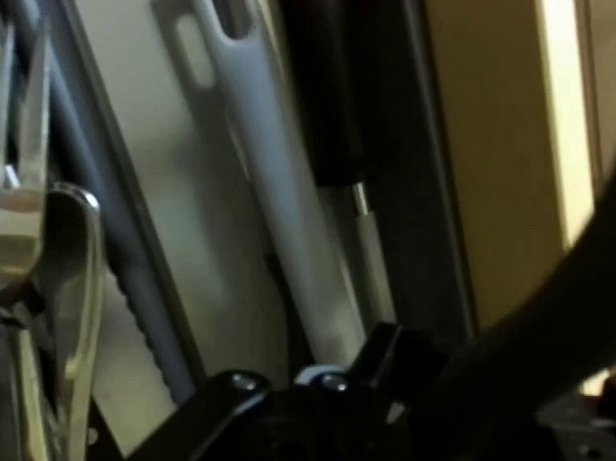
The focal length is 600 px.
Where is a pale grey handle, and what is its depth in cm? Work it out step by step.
Pixel: (253, 88)
Edge pixels: (255, 187), (310, 169)
Size in the image = √((310 - 255)² + (187 - 169)²) = 58 px
True size ≈ 2.0 cm
Depth = focal length · true size / size in the image = 600 · 2.0 / 58 = 20.7 cm
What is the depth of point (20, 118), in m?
0.167
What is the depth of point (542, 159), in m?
0.173
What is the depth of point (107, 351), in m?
0.213
